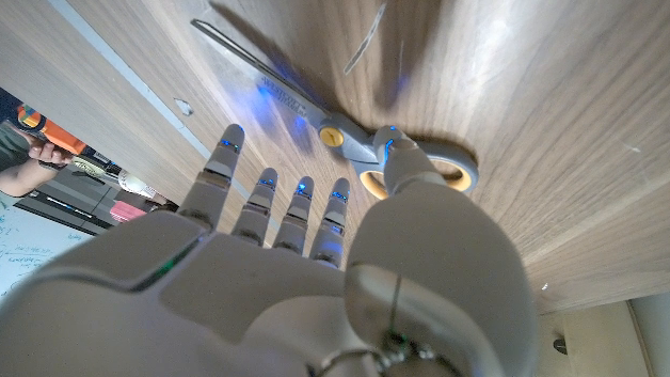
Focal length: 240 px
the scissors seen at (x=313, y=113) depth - 163 millimetres
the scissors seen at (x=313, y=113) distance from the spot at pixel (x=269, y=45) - 45 millimetres
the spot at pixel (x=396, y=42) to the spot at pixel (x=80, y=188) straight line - 2316 millimetres
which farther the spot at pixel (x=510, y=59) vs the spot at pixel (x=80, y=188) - The spot at pixel (x=80, y=188)
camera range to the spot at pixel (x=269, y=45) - 136 millimetres
